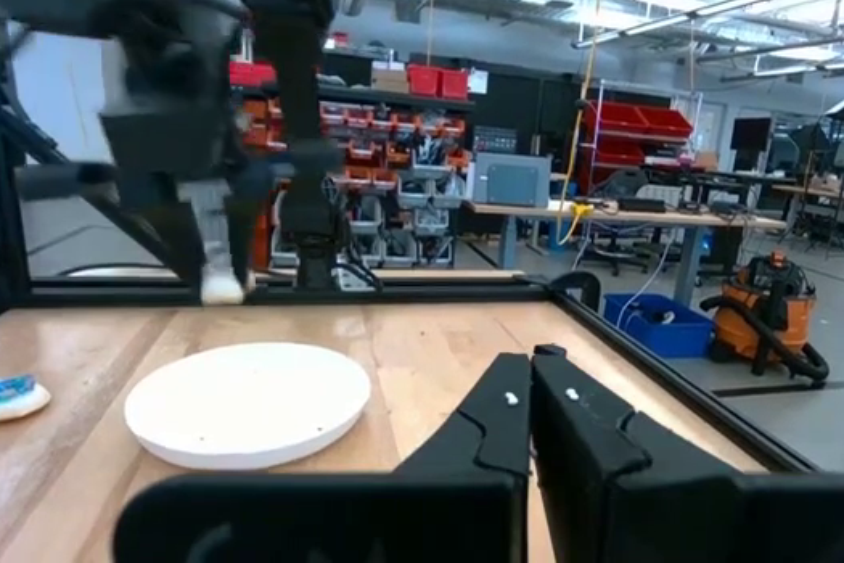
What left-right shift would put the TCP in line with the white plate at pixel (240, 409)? left 21.6 cm
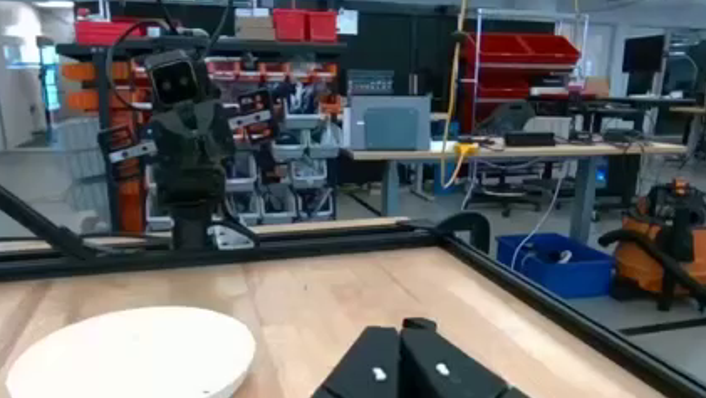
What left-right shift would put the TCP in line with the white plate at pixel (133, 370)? left 19.1 cm
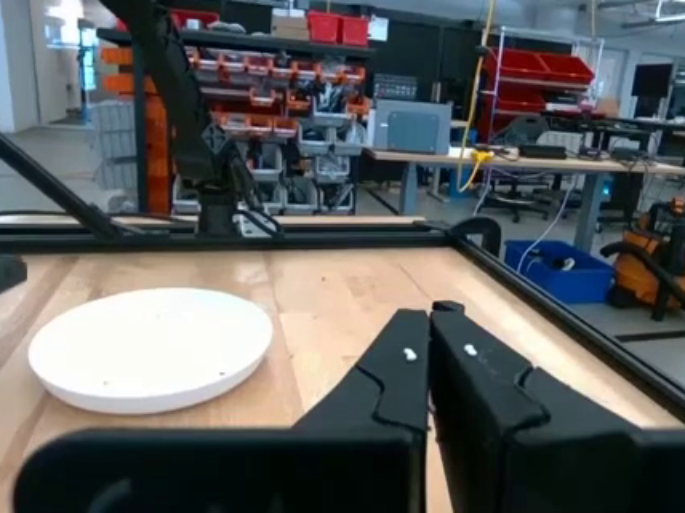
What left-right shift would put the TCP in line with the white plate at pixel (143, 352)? left 21.5 cm
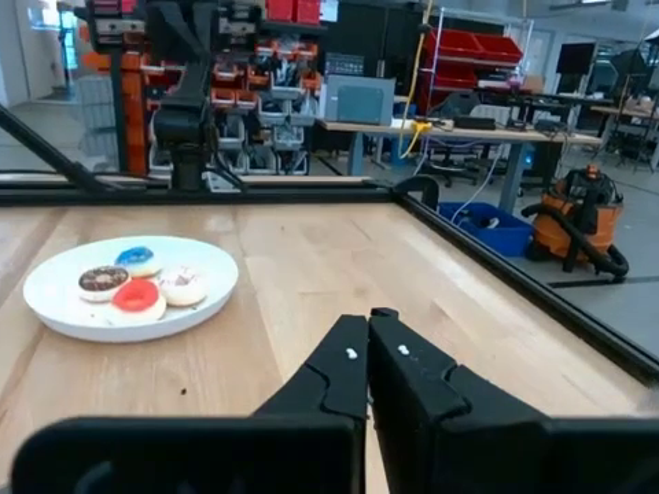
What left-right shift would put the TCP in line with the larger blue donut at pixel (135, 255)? left 21.3 cm
